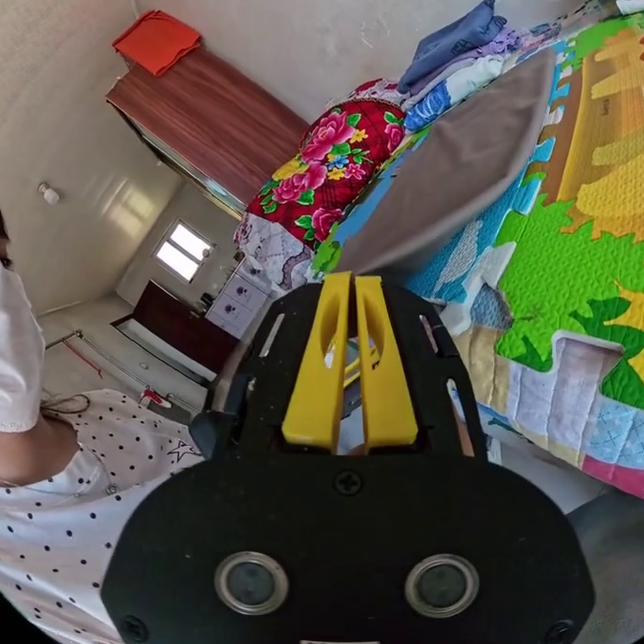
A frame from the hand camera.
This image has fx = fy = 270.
[request] what's the real distance the point at 534,342 to the point at 265,106
(a) 0.7 meters (b) 0.4 meters (c) 1.1 meters (d) 1.8 meters
[reply] d
[request] Taking 3 meters as the threshold, is the point at 303,131 beyond it from the camera?
(a) Yes (b) No
[reply] b
[request] If I drew a straight line from the point at 168,304 to the point at 176,357, how long would it be?
(a) 0.9 meters (b) 0.6 meters
[reply] a
[request] how much deeper in the frame is the point at 176,357 than the point at 502,411
(a) 2.6 meters (b) 3.9 meters
[reply] b
[request] What's nearer the camera in this picture, the point at 265,106 or the point at 339,62?
(a) the point at 265,106 (b) the point at 339,62
[reply] b
[request] How far is the point at 168,304 from where the picture was taken?
(a) 4.2 meters (b) 8.9 meters (c) 19.2 meters
[reply] a
